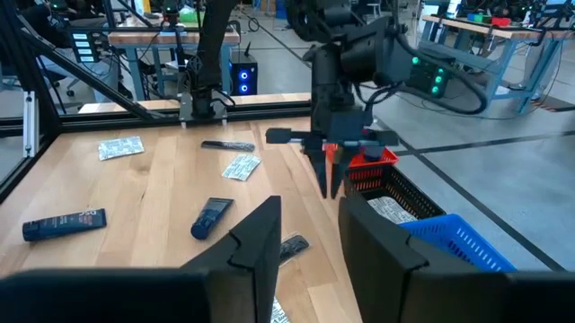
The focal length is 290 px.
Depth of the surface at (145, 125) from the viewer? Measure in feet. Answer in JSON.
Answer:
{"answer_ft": 2.5}
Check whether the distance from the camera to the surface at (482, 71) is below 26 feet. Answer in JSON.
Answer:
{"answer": true}
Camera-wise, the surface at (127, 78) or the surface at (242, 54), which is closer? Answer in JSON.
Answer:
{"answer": "surface at (127, 78)"}
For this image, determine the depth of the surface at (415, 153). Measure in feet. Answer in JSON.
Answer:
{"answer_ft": 7.6}
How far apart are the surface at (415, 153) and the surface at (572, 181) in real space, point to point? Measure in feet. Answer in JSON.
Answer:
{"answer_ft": 3.5}
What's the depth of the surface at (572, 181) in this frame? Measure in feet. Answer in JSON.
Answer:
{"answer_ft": 6.9}
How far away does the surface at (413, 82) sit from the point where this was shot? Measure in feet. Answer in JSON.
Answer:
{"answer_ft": 11.5}
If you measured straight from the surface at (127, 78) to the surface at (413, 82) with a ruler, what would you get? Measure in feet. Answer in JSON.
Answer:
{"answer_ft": 10.0}
